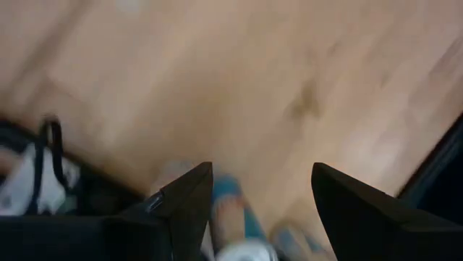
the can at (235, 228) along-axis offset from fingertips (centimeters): 4.9
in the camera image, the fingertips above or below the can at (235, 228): above
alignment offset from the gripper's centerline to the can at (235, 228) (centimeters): left by 0.9, down by 7.6
